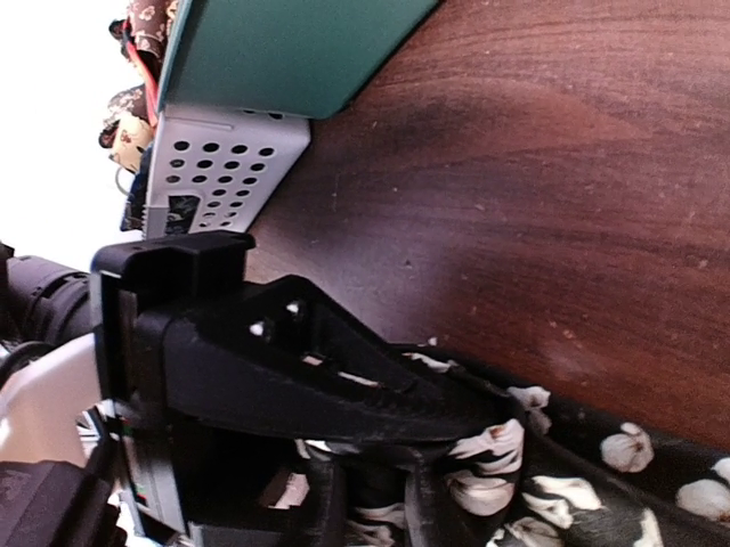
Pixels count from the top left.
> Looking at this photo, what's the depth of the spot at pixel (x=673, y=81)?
60 millimetres.
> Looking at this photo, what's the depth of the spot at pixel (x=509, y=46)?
97 millimetres.
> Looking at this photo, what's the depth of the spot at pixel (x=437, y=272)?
125 millimetres.
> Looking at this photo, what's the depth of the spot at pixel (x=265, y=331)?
107 millimetres.
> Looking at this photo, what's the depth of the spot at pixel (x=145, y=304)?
83 millimetres.
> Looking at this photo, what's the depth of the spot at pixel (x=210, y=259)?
105 millimetres.
